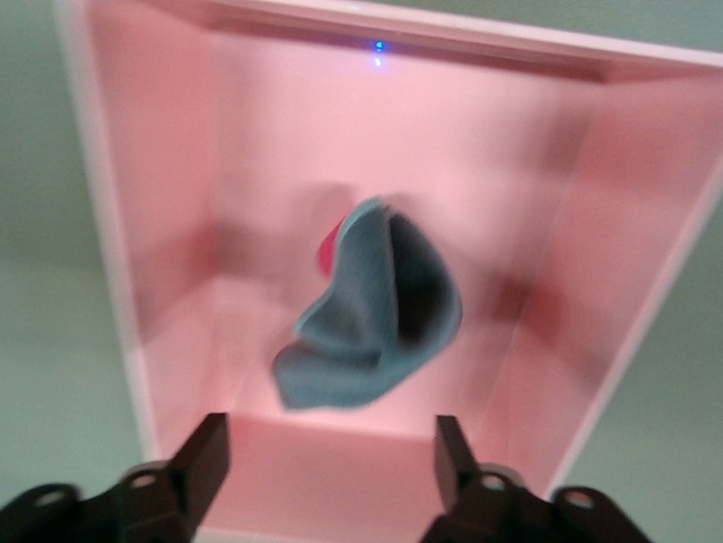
the dark grey cloth located at (368, 311) depth value (meters) = 0.218
the pink bin located at (610, 260) z-depth (meters) = 0.219
nearest to cam (the point at (232, 320)|the point at (102, 454)) = point at (232, 320)
estimated depth of the point at (599, 243) (meters) = 0.229
range the dark grey cloth located at (368, 311) to the pink bin located at (610, 260) (meters) = 0.124
farthest of the point at (119, 330) and the point at (315, 42) = point at (119, 330)
the point at (151, 393) / the point at (599, 243) distance (meters) = 0.253
range to the point at (33, 61) (meters) = 0.248
